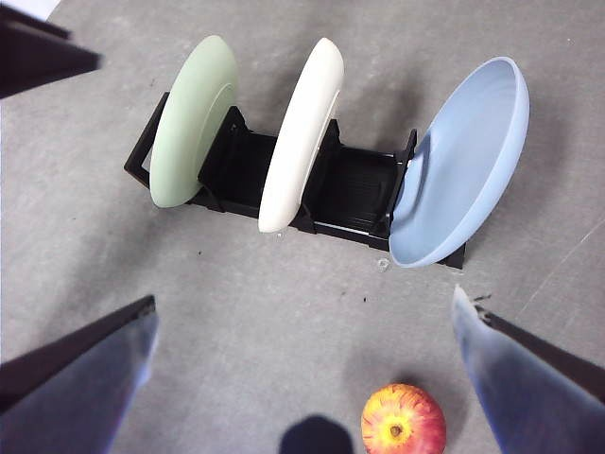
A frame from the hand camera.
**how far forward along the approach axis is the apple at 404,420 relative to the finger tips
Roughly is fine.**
Close to 151 millimeters.

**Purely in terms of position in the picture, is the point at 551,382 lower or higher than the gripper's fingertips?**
The point at 551,382 is lower in the picture.

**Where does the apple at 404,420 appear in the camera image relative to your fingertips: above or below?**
In the camera image, the apple at 404,420 is below the fingertips.

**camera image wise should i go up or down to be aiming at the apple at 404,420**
Go down.

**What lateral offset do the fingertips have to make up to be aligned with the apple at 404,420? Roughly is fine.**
77 millimeters right, approximately.

